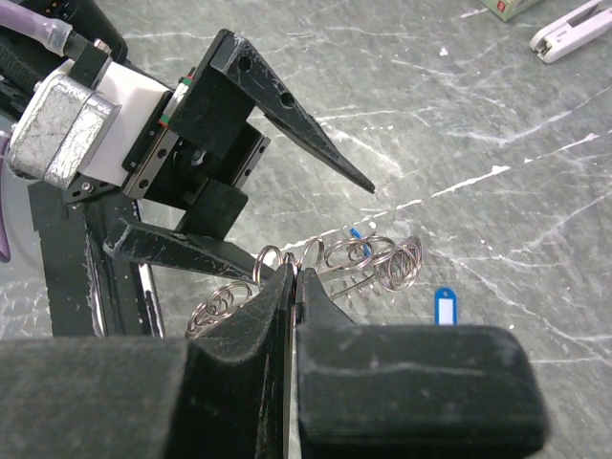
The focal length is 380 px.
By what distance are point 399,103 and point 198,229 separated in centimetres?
32.8

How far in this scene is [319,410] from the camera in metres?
0.03

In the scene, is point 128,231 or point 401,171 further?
point 401,171

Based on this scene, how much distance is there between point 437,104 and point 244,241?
293 mm

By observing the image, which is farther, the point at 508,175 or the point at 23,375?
the point at 508,175

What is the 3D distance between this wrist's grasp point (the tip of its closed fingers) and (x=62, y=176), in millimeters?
108

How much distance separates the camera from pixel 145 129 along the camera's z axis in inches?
7.65

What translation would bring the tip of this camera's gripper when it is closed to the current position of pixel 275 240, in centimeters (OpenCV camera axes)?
(-3.9, -0.1, 28.0)

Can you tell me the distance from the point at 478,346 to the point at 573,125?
0.53m

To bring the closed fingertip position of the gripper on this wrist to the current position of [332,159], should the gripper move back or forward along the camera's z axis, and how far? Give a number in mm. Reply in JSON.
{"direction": "forward", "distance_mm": 84}

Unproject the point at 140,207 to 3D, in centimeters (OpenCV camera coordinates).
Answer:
(-20.9, -2.3, 45.3)

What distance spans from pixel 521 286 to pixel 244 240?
1.006ft

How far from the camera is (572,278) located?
396 millimetres

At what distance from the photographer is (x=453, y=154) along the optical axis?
0.45 metres

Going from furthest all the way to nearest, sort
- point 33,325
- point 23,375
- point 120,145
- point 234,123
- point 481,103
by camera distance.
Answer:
point 481,103
point 33,325
point 234,123
point 120,145
point 23,375

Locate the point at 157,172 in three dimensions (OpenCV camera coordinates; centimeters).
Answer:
(-8.7, -3.0, 20.9)

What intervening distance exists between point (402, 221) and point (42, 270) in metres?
0.42

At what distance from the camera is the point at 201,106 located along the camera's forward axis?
0.20m

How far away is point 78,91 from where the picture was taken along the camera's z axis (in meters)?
0.15

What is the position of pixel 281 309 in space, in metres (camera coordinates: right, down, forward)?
(-0.008, 0.021, 0.098)

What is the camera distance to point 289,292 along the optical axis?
0.371 ft

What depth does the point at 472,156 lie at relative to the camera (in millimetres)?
446

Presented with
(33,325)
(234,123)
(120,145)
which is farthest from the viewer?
(33,325)

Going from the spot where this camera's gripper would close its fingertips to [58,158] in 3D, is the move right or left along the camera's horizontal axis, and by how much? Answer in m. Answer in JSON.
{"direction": "left", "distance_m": 0.101}

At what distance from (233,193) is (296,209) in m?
0.18

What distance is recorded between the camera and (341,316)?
0.306 ft

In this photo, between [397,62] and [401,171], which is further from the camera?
[397,62]
